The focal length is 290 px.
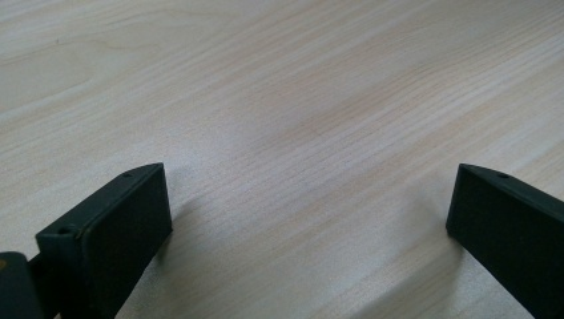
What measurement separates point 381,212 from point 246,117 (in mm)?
63

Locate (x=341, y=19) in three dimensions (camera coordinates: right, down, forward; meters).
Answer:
(0.030, -0.070, 0.144)

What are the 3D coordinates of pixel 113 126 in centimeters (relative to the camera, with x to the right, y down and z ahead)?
(-6.9, -1.3, 11.7)

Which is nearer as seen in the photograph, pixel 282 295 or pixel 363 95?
pixel 282 295

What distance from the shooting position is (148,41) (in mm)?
138

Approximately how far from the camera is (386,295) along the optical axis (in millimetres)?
91

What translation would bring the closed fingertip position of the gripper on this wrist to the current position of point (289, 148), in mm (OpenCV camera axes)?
(-7, -12, -1)

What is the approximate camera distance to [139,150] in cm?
11.3

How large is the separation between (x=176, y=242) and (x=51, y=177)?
56 millimetres

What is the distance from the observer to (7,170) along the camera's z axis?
0.358 ft

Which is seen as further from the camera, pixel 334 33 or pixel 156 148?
pixel 334 33

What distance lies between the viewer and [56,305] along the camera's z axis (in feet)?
0.175

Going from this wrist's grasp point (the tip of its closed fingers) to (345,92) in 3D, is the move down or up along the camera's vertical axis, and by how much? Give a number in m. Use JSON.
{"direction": "up", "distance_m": 0.036}

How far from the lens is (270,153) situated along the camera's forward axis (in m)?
0.112

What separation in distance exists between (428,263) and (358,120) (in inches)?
2.30

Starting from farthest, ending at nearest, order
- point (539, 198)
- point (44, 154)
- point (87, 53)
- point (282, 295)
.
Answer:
point (87, 53)
point (44, 154)
point (282, 295)
point (539, 198)

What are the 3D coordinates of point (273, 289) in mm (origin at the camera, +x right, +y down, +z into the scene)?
(-3, 41, 92)

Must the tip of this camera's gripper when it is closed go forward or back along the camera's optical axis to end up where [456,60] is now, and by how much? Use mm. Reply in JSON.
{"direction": "forward", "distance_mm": 19}

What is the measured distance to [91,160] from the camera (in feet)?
0.364

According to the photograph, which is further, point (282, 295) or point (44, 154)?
point (44, 154)

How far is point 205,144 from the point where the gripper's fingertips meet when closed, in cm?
4.2

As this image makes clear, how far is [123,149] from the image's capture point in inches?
4.45

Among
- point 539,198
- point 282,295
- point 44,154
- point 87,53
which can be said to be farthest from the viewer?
point 87,53

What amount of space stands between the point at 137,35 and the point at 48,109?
52 mm

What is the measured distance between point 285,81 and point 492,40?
0.103m

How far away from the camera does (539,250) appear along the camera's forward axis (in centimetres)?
6.0

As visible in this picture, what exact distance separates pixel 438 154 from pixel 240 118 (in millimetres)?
79
